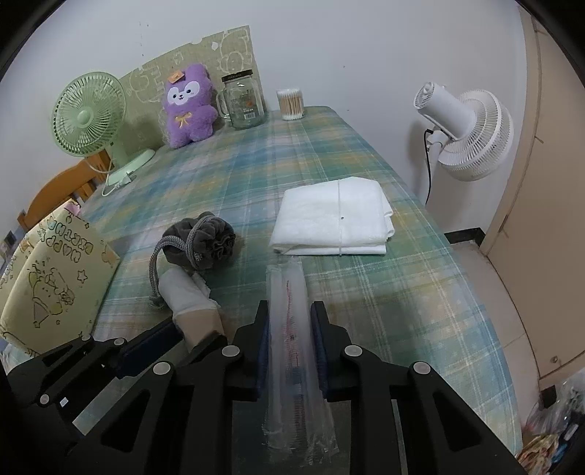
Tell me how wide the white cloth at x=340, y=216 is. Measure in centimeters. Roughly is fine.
~9 centimeters.
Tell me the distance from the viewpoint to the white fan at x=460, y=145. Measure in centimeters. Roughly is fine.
~41 centimeters.
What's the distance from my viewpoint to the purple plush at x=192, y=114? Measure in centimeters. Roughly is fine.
~43 centimeters.
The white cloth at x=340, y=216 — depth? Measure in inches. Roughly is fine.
~6 inches.
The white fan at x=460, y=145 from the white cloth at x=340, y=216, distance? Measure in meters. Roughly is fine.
~0.53 meters.
